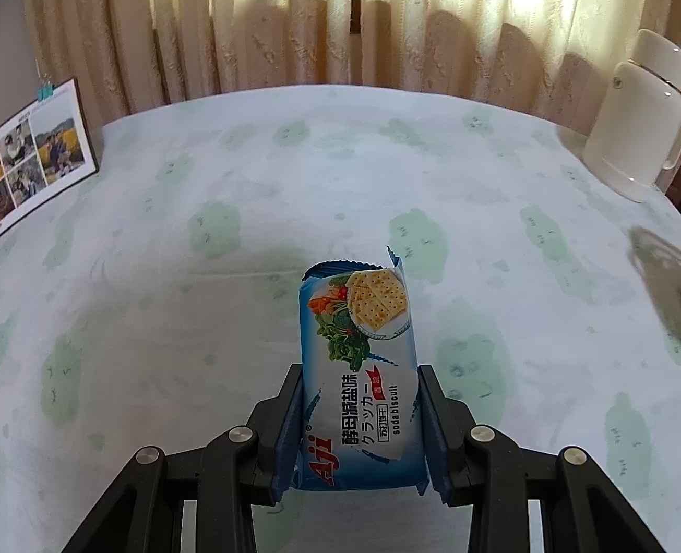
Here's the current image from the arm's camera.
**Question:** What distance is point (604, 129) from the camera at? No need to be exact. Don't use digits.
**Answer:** Twenty-nine centimetres

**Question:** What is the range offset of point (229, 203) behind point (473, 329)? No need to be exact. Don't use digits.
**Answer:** Eight centimetres

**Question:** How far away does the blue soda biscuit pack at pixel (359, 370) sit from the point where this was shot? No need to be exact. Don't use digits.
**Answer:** Ten centimetres

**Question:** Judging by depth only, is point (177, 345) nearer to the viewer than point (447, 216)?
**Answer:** Yes

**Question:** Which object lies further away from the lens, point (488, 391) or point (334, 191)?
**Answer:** Point (334, 191)

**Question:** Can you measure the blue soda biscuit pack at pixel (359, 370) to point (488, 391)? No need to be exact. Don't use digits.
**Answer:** Nine centimetres

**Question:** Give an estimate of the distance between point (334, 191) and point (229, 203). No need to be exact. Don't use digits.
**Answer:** Nine centimetres

